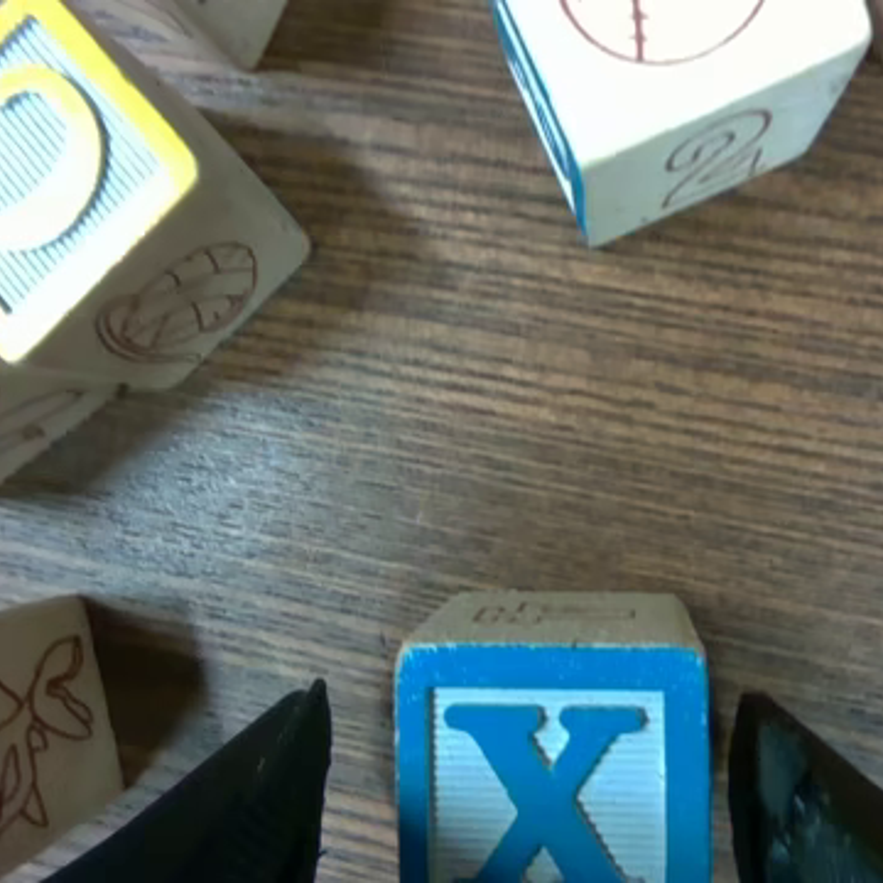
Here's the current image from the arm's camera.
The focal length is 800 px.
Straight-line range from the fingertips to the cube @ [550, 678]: 26mm.
